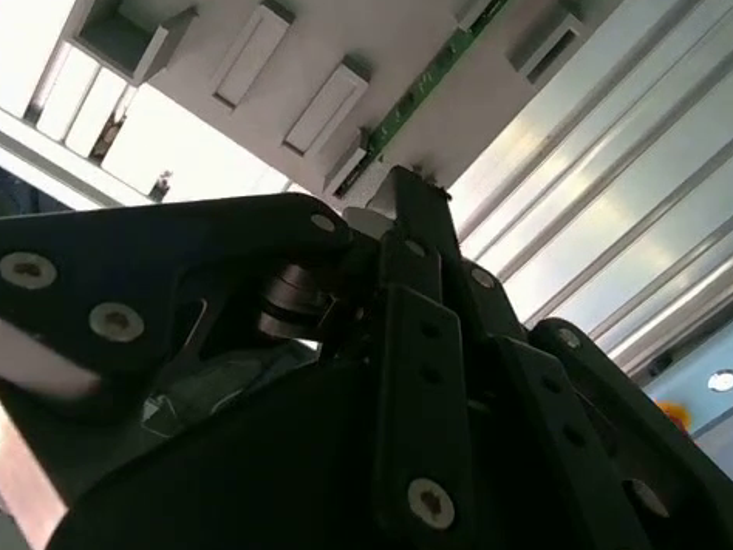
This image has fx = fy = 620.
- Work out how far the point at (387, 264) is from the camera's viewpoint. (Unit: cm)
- That's 11 cm.
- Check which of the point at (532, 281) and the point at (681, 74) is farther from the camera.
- The point at (532, 281) is further.
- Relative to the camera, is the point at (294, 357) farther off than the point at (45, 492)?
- yes
